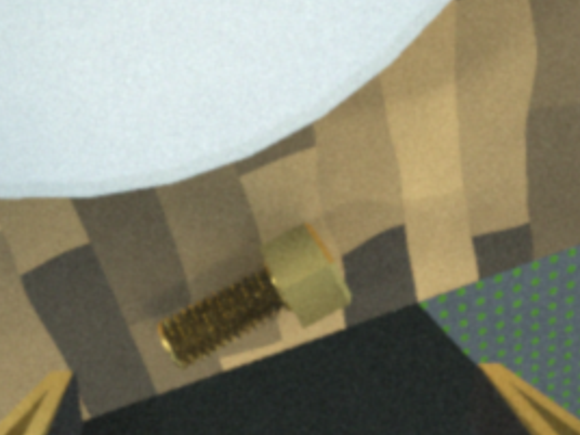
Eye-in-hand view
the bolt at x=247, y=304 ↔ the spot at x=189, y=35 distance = 6.9 centimetres
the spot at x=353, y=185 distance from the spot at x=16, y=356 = 11.1 centimetres
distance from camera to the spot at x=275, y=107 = 10.9 centimetres
